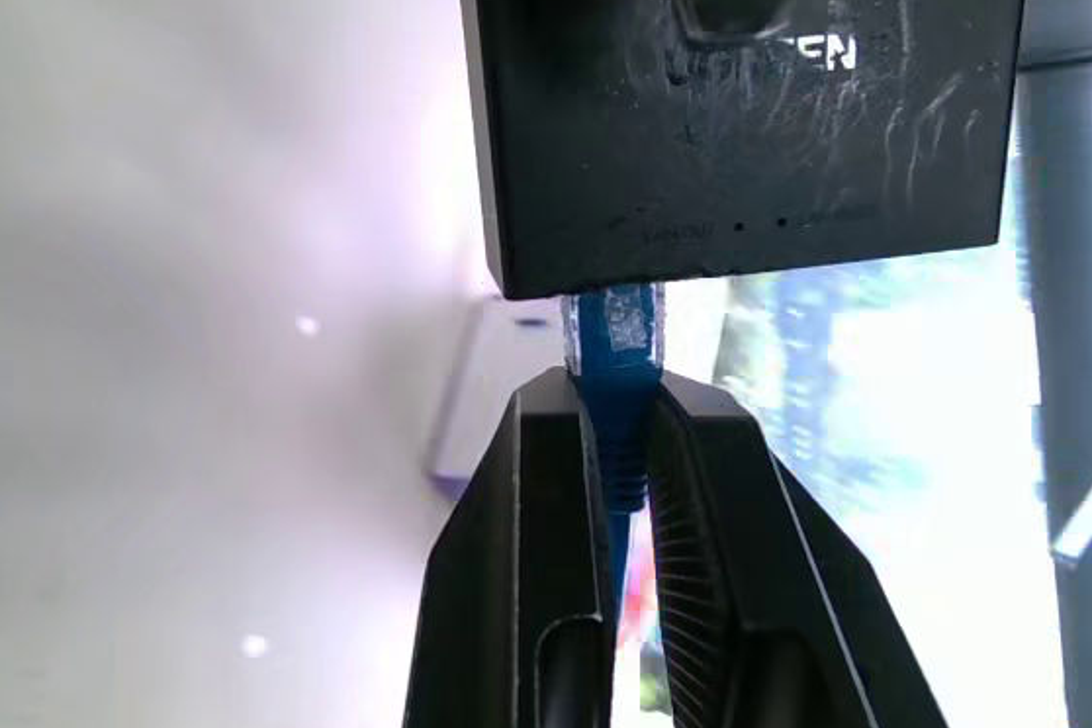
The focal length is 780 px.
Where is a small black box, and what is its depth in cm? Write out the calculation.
Position in the image: (820, 124)
Edges: (472, 87), (1012, 87)
Size in pixels = 1012 - 472 = 540 px
Real size ≈ 4.9 cm
Distance from the camera = focal length × real size / size in pixels = 780 × 4.9 / 540 = 7.1 cm
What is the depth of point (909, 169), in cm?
7.0
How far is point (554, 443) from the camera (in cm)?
7.4
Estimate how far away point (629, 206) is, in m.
0.068
